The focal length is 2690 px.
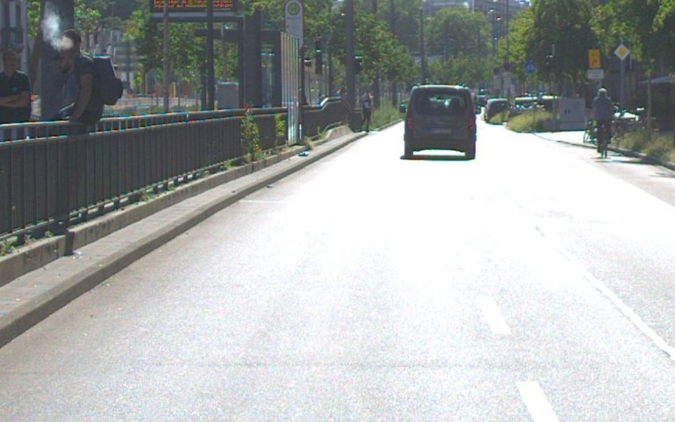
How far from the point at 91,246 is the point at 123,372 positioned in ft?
27.6

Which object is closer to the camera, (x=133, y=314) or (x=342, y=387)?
(x=342, y=387)

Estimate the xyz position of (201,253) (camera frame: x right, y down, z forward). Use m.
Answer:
(-1.29, 0.40, 25.58)

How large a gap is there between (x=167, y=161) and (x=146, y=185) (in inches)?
87.5

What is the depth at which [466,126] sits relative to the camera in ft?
215

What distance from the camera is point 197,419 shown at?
41.7ft

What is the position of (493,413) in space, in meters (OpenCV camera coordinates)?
(0.76, 0.98, 13.10)

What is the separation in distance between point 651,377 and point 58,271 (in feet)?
23.9

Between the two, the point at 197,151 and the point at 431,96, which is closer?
the point at 197,151

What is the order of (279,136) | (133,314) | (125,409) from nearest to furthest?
(125,409) < (133,314) < (279,136)

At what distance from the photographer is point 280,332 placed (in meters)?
17.6

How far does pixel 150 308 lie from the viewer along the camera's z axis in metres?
19.4

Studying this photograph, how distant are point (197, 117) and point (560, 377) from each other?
20505mm

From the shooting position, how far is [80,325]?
17.8 metres

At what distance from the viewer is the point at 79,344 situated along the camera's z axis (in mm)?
16536

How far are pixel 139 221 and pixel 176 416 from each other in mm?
14400

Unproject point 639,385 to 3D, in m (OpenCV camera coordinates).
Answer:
(1.63, 0.93, 14.47)

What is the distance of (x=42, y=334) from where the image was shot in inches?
661

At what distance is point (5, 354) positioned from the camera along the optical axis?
15244 millimetres

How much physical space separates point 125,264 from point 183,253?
3134 mm

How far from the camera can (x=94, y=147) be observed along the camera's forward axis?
2453 cm

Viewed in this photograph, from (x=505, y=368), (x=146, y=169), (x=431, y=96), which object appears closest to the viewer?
(x=505, y=368)

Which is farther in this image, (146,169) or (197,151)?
(197,151)
